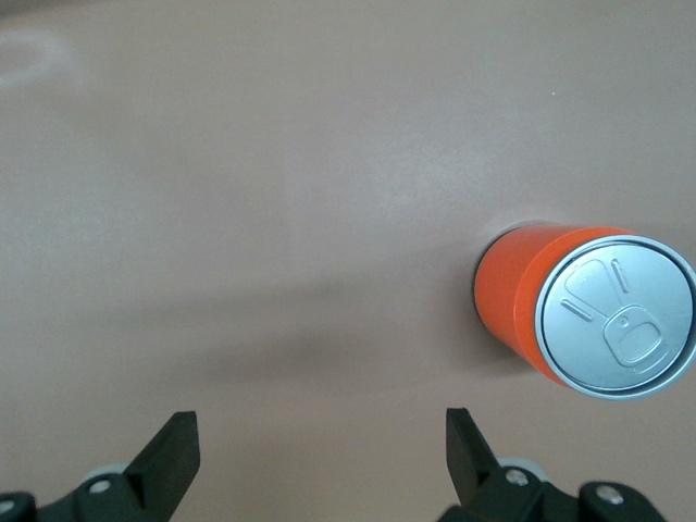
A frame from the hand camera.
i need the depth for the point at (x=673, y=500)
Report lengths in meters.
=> 0.641 m.
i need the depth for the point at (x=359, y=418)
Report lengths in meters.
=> 0.648 m.
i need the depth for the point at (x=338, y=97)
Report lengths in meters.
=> 0.600 m.
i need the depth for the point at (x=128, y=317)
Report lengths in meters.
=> 0.645 m.
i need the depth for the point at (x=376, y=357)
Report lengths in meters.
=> 0.637 m.
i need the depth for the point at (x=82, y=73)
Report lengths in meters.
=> 0.609 m.
